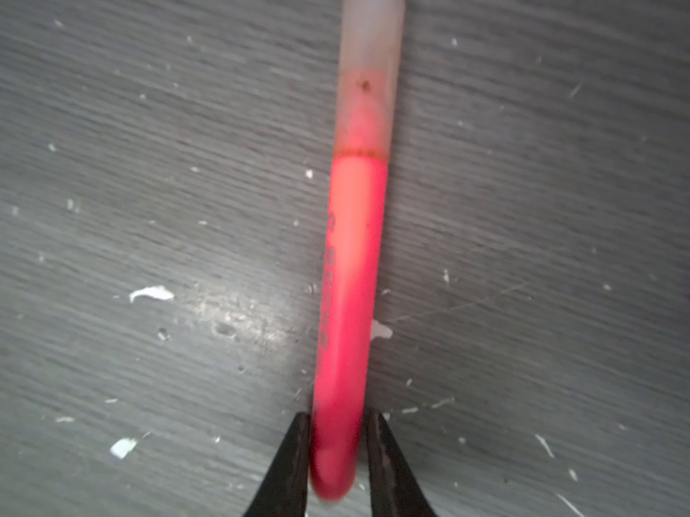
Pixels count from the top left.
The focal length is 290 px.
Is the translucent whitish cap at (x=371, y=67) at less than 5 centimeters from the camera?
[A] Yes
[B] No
B
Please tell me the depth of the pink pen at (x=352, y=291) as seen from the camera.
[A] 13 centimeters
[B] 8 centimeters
B
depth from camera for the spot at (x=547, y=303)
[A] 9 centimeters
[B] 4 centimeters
A
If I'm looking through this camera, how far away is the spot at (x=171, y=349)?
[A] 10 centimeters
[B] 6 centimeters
A
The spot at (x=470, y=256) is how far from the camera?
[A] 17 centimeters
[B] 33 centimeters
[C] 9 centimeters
C
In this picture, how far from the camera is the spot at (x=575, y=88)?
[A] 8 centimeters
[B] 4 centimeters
A
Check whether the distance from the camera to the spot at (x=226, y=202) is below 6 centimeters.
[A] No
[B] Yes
A
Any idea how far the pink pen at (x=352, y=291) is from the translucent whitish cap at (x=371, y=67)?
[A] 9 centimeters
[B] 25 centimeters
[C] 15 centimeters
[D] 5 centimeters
D
